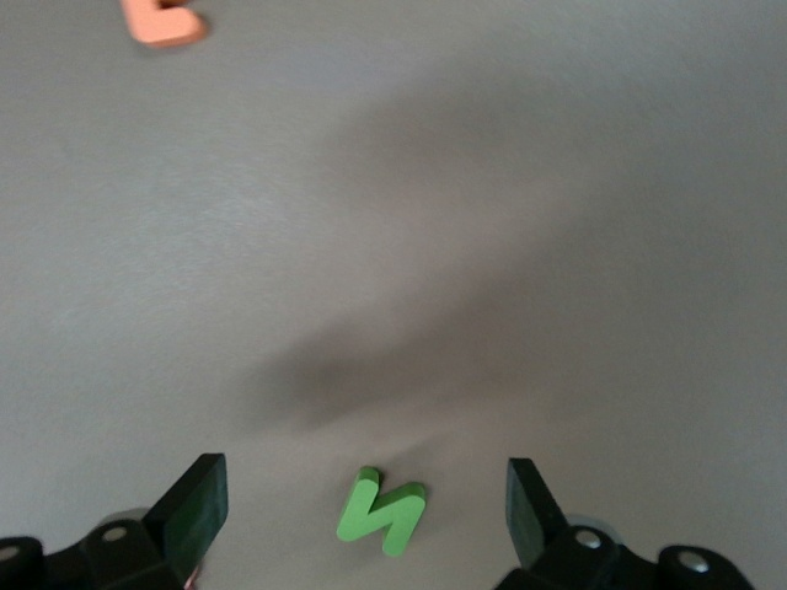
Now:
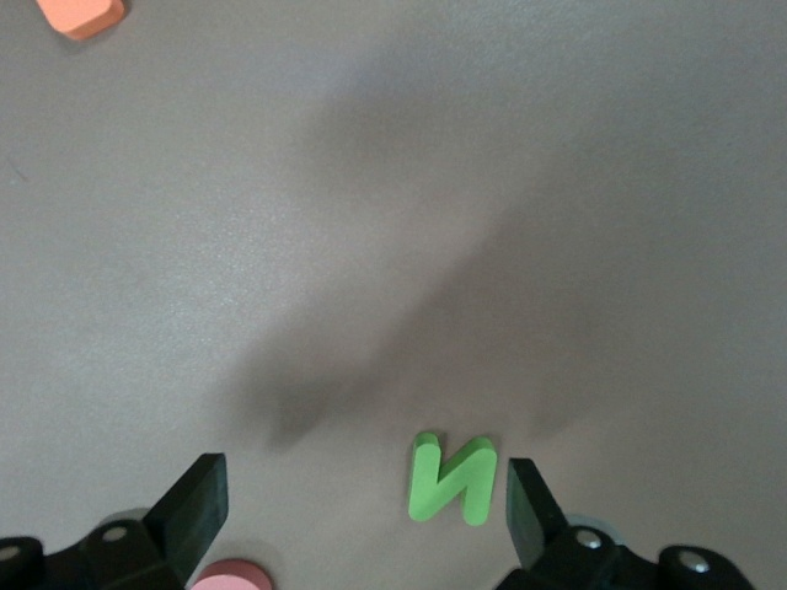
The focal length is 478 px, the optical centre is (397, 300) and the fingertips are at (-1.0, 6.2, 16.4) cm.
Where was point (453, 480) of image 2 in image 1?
[382, 515]
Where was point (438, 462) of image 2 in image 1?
[373, 497]
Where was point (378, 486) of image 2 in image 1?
[315, 502]
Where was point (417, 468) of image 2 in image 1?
[353, 498]
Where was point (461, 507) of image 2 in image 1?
[383, 538]
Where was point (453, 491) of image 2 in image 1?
[379, 523]
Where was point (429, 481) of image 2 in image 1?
[361, 510]
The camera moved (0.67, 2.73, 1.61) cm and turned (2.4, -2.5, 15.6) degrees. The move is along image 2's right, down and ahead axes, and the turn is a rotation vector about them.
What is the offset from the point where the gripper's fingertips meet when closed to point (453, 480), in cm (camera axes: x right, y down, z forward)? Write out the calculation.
Match in image 1: (382, 515)
Lens distortion: small
Without the rotation = (382, 515) rotated by (-2.4, 2.5, -15.6) degrees = (465, 533)
Disparity in y = 533 − 480 = 53 px
Pixels from centre = 533 − 300 = 233 px
Depth = (focal length × move down − pixels from centre × move ahead) / disparity = (478 × 2.73 − 233 × 1.61) / 53 = (1304.94 − 375.13) / 53 = 929.81 / 53 = 17.5 cm
Right of the camera = (x − centre x) × depth / focal length = (453 − 397) × 17.5 / 478 = 2.1 cm
Down from the camera = (y − centre y) × depth / focal length = (480 − 300) × 17.5 / 478 = 6.6 cm
Offset = (right, down, depth) − fingertips = (2.1, 6.6, 17.5) − (-1.0, 6.2, 16.4) = (3.1, 0.4, 1.1) cm
Between the fingers? maybe
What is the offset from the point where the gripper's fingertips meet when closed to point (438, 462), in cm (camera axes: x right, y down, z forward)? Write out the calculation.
Match in image 1: (373, 497)
Lens distortion: small
Without the rotation = (373, 497) rotated by (-2.4, 2.5, -15.6) degrees = (451, 517)
Disparity in y = 517 − 462 = 55 px
Pixels from centre = 517 − 300 = 217 px
Depth = (focal length × move down − pixels from centre × move ahead) / disparity = (478 × 2.73 − 217 × 1.61) / 55 = (1304.94 − 349.37) / 55 = 955.57 / 55 = 17.4 cm
Right of the camera = (x − centre x) × depth / focal length = (438 − 397) × 17.4 / 478 = 1.5 cm
Down from the camera = (y − centre y) × depth / focal length = (462 − 300) × 17.4 / 478 = 5.9 cm
Offset = (right, down, depth) − fingertips = (1.5, 5.9, 17.4) − (-1.0, 6.2, 16.4) = (2.5, -0.3, 1.0) cm
Between the fingers? maybe
